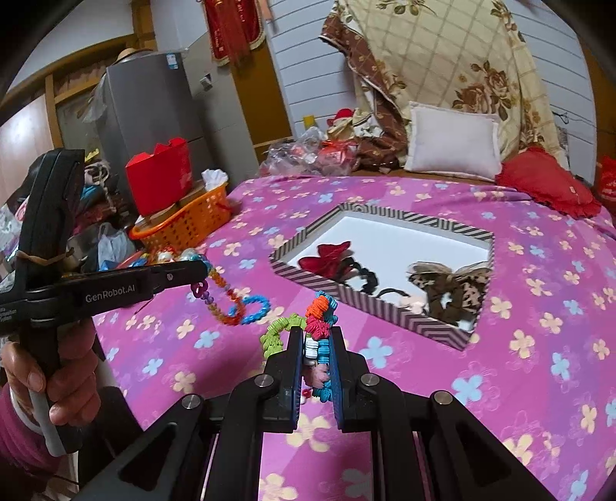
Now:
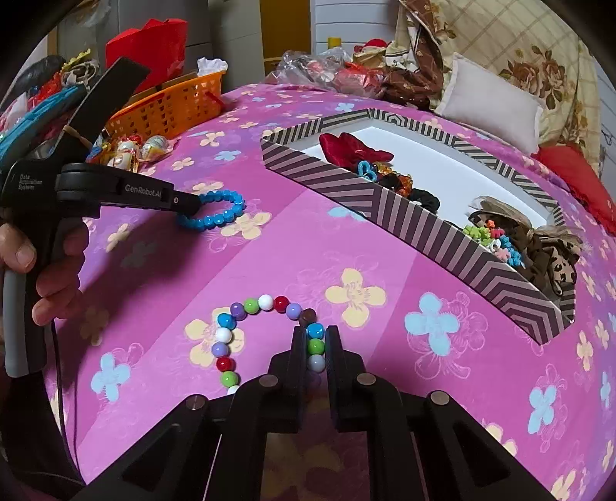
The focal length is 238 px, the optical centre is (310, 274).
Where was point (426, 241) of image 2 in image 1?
[370, 308]
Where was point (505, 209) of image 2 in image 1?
[430, 267]
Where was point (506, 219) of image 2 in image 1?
[431, 273]
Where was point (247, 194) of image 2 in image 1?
[268, 294]
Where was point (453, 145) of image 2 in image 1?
[404, 217]
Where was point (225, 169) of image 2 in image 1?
[249, 276]
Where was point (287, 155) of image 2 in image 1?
[286, 268]
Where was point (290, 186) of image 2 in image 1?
[292, 285]
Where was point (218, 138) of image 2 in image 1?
[237, 249]
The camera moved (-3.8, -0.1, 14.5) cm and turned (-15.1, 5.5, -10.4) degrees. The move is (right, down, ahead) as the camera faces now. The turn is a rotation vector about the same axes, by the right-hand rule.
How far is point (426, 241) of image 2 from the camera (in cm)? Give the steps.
In image 1: (370, 308)
Lens distortion: too large to triangulate
Estimated depth ≈ 15.6 cm
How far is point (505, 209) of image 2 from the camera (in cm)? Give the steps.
In image 1: (430, 267)
Lens distortion: too large to triangulate
Estimated depth ≈ 15.9 cm
